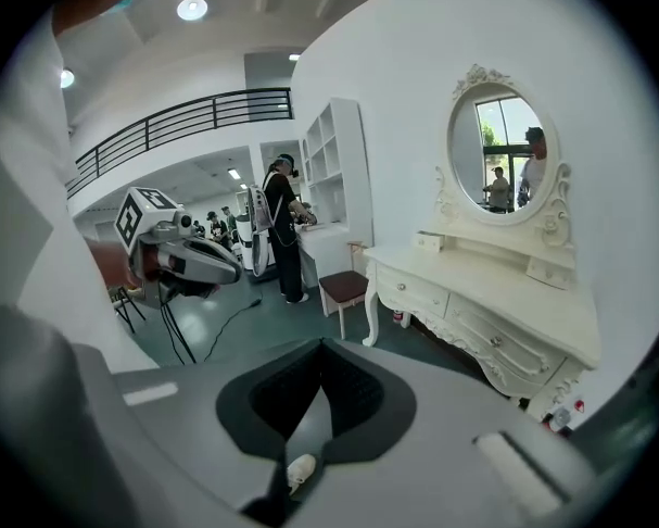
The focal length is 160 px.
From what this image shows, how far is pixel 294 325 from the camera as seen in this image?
153.3 cm

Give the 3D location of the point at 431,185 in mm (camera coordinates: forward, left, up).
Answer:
(842, -613, 470)

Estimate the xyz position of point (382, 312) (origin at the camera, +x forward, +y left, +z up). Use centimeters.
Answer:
(155.2, -52.7, -47.8)

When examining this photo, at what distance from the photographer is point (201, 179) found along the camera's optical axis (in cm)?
334.4

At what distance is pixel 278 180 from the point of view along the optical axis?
1.278 meters

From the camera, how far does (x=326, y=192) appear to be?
1925 millimetres

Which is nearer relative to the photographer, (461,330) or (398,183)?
(461,330)

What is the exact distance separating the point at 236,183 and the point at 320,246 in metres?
3.948

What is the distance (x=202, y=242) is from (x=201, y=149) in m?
3.677

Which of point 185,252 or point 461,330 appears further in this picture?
point 461,330

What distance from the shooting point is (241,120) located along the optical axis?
2247 millimetres

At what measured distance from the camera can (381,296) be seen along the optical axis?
87.1cm

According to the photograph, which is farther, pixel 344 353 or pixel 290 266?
pixel 290 266

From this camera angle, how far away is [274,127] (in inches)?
97.89

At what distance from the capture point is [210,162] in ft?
9.054

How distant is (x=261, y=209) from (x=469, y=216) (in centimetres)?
146.3

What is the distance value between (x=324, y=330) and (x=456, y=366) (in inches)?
43.23
